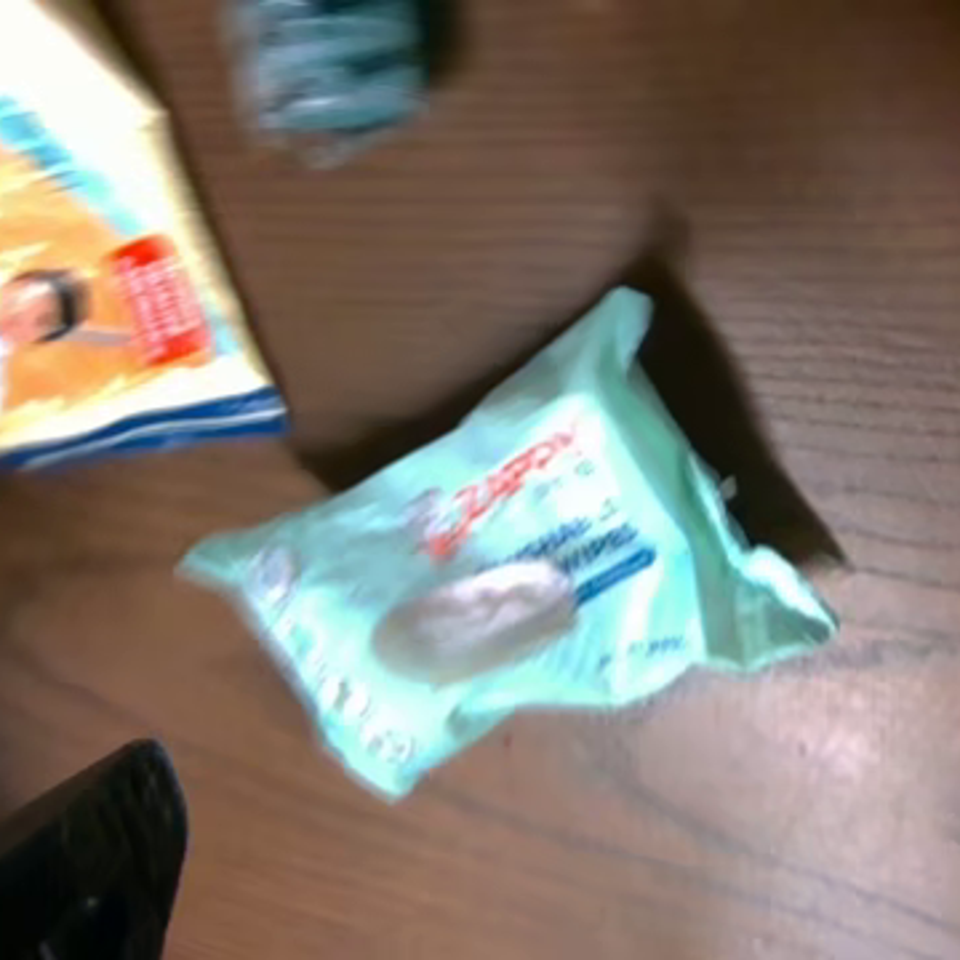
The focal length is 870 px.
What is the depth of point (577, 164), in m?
0.174
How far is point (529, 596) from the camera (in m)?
0.163
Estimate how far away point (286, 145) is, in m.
0.193
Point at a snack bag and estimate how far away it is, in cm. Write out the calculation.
Position in the image: (526, 574)
Opposite edges: (311, 707), (708, 472)
Size in pixels = sqrt((708 - 311)**2 + (707 - 472)**2) = 461 px
Actual size ~ 9.4 cm
Distance from the camera = focal length * actual size / size in pixels = 870 * 9.4 / 461 = 17.7 cm
